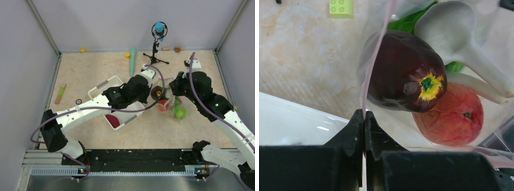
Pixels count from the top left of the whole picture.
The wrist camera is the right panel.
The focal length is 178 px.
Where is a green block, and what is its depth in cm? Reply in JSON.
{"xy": [342, 7], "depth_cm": 34.7}
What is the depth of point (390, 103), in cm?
14.0
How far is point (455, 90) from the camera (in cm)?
16.3
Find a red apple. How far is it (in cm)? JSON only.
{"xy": [449, 117], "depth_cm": 15.8}
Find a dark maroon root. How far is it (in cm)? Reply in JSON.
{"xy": [404, 72], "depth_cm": 12.9}
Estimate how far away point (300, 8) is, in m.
0.36
